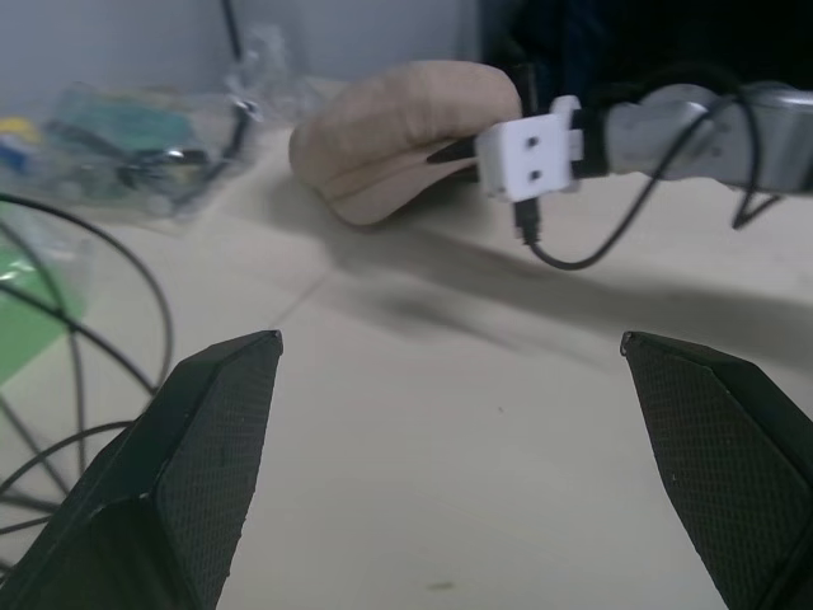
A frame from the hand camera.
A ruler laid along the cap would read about 195 mm.
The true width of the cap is 105 mm.
